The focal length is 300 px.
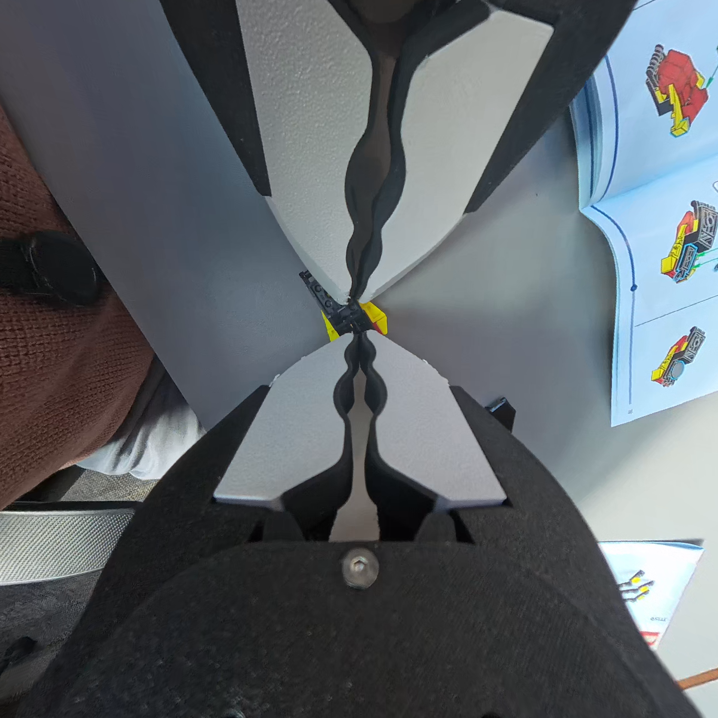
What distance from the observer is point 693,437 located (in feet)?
0.614

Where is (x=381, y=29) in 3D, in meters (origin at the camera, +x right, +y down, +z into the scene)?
(0.009, -0.126, 0.115)

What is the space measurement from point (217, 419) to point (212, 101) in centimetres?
14.3

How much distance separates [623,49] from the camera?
4.53 inches

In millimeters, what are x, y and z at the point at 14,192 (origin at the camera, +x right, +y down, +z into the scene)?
(-136, -66, 119)

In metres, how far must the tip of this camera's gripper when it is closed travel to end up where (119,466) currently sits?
0.304

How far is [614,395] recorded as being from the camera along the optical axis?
0.571 feet

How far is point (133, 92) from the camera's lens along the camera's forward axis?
0.411ft

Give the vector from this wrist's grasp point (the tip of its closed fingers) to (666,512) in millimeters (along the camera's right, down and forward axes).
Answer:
(207, 113, 59)

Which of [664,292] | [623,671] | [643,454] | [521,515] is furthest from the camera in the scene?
[643,454]

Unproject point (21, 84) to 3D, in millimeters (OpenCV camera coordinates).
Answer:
(-137, -111, 122)

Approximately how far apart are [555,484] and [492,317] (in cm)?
10.9

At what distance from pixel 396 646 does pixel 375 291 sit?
0.101m

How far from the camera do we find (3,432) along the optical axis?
0.132 meters

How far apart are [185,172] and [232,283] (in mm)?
50

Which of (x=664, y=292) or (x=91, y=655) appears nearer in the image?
(x=91, y=655)

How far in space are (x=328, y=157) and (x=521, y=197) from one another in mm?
112

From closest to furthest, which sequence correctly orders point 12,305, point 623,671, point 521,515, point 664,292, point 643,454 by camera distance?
1. point 623,671
2. point 521,515
3. point 12,305
4. point 664,292
5. point 643,454

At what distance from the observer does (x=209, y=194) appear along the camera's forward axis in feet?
0.450

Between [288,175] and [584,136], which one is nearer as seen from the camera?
[288,175]

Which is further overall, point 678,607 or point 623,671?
point 678,607

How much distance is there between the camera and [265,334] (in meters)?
0.156

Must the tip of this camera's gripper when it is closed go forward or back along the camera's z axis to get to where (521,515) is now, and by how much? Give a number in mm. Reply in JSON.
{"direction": "back", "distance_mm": 82}

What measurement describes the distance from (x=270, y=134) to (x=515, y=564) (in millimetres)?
103

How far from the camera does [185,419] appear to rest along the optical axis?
0.911 feet

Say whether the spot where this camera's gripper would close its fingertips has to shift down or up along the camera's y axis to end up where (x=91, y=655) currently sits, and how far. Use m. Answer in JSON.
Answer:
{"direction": "down", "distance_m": 0.052}

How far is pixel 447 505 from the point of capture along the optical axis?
6.3 cm
